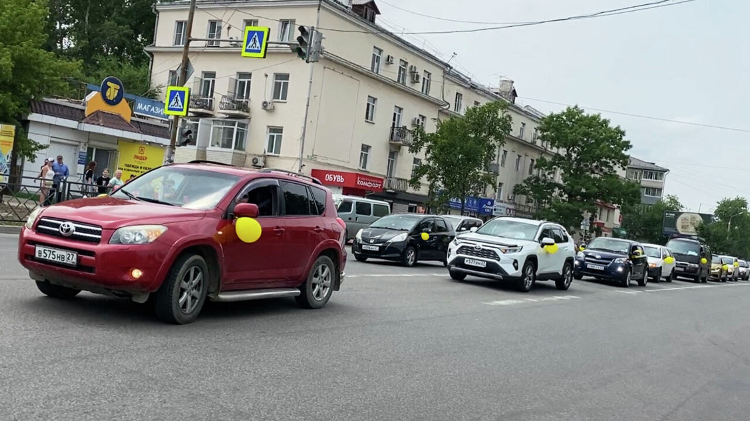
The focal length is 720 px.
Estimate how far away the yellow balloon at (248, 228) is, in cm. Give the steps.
Edges: (235, 230), (262, 230)
Physical span ≈ 29.6 cm
Span in pixels = 262 − 235 = 27 px
Depth = focal length × physical span / span in pixels = 720 × 29.6 / 27 = 789.3 cm
